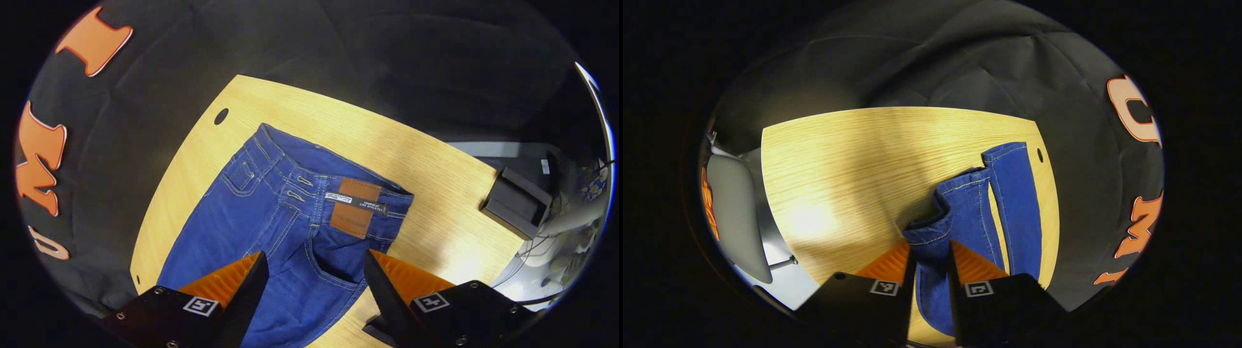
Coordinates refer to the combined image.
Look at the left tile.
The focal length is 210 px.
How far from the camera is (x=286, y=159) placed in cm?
27.5

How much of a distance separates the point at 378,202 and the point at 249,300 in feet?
0.445

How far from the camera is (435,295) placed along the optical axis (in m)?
0.062

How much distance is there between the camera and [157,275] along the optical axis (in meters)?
0.366

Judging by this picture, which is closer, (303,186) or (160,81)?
(303,186)

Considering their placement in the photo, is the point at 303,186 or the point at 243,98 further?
the point at 243,98

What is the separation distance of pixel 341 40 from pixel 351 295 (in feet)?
2.262

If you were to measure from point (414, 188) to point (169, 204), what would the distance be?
536 millimetres

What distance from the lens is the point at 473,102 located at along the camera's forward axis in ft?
1.730

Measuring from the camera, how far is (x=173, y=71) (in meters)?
0.338

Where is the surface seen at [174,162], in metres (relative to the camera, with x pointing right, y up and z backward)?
(-0.399, 0.038, -0.493)

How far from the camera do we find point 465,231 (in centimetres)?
14.6

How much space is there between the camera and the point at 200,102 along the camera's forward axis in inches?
18.55

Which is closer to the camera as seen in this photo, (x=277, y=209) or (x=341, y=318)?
(x=341, y=318)

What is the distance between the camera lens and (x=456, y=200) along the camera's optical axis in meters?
0.163

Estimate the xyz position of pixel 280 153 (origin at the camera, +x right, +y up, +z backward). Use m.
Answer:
(-0.041, 0.033, -0.282)

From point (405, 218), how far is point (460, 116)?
785 millimetres

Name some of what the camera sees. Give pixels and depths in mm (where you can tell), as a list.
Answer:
- table [447, 215]: 163 mm
- waist [340, 188]: 196 mm
- dark box [513, 202]
